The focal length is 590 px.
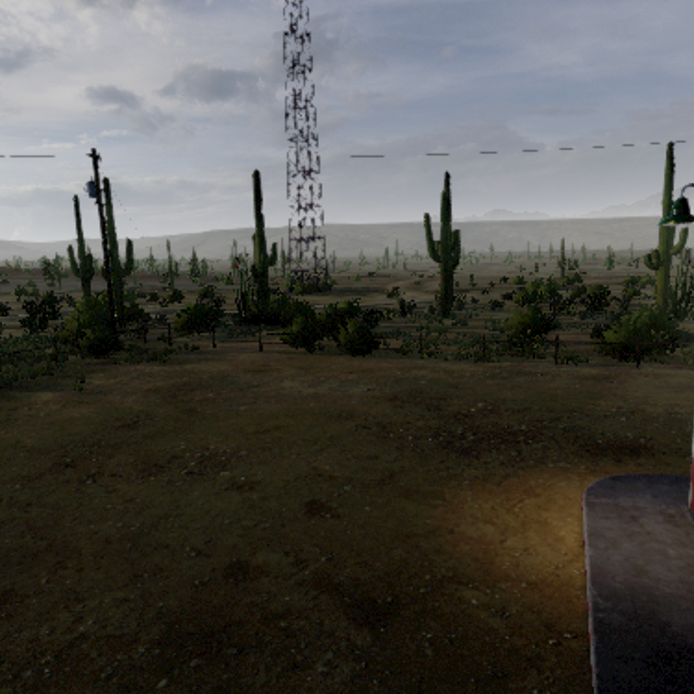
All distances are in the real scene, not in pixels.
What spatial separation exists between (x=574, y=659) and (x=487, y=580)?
148 centimetres

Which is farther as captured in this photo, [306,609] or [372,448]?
[372,448]

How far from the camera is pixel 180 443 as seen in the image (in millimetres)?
12384

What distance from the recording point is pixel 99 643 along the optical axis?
18.9 ft

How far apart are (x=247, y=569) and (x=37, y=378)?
1665 centimetres

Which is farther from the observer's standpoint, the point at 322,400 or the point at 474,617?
the point at 322,400

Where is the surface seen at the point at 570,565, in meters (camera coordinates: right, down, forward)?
(2.69, 2.65, 7.12)

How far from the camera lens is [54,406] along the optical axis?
1633 cm

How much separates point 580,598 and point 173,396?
13138 millimetres

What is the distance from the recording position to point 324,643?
5680 mm

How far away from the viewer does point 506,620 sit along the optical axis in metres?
6.02

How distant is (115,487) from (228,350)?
670 inches

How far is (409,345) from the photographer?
26533 mm

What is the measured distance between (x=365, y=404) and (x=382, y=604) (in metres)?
8.79

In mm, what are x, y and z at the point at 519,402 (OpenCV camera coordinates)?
(4211, 1409, 14648)

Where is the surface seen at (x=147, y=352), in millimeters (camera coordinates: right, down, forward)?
(-8912, 317, 26067)

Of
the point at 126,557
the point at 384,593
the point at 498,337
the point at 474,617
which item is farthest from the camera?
the point at 498,337

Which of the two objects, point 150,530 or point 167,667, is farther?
point 150,530

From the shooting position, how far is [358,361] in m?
23.0

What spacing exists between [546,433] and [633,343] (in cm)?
968

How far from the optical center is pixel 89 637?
584 centimetres

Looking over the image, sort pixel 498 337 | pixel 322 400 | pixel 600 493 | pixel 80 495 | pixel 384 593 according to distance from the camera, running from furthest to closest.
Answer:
pixel 498 337 → pixel 322 400 → pixel 80 495 → pixel 600 493 → pixel 384 593

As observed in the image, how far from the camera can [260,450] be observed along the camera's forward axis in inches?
454
